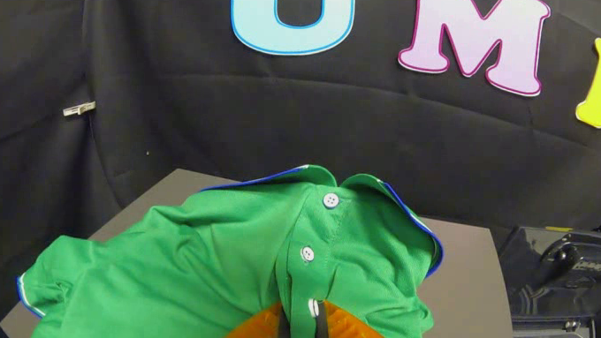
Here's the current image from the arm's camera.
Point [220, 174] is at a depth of 88.3 centimeters.
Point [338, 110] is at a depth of 70.7 centimeters.
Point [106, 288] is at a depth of 13.7 centimeters.
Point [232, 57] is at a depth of 68.0 centimeters.
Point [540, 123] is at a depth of 56.0 centimeters.
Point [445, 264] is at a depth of 23.3 centimeters.
